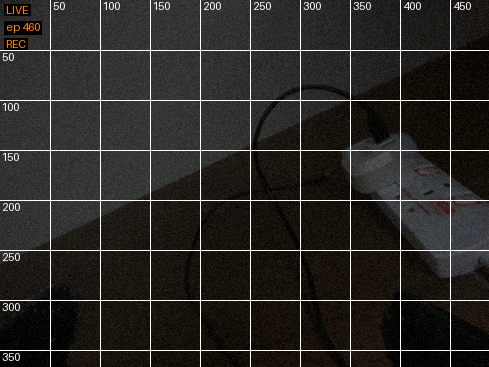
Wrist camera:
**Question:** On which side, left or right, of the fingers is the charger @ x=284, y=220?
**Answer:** Right

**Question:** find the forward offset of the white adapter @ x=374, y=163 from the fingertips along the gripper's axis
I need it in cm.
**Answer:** 22.8 centimeters

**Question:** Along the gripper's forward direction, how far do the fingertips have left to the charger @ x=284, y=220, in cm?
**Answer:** 26.4 centimeters

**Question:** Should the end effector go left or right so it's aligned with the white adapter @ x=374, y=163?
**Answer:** Right

